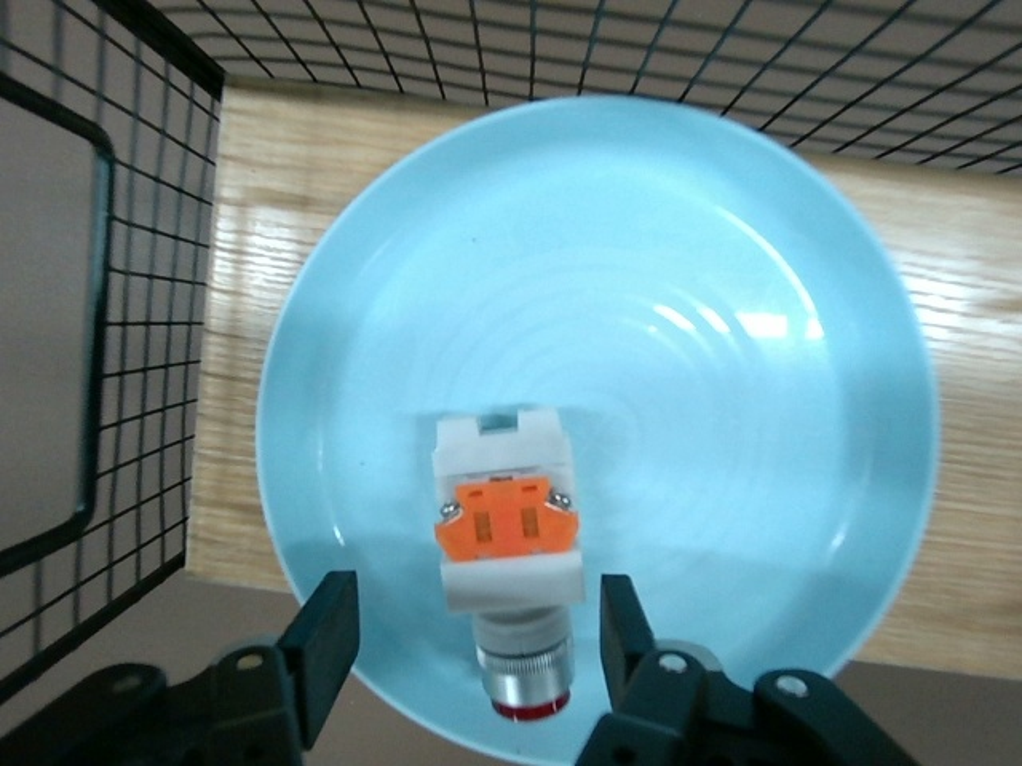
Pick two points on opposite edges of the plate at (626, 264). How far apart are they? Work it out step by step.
Physical size ≈ 18.5 cm
Edges: (268, 526), (912, 308)
Size in pixels = √((912 − 268)² + (526 − 308)²) = 680 px
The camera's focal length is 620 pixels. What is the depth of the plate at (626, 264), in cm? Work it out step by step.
Depth = focal length × physical size ÷ size in pixels = 620 × 18.5 ÷ 680 = 16.9 cm
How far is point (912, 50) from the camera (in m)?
0.205
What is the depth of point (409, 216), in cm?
16.7
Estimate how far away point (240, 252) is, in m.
0.184
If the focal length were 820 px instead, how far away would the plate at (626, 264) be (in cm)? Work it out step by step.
Depth = focal length × physical size ÷ size in pixels = 820 × 18.5 ÷ 680 = 22.3 cm
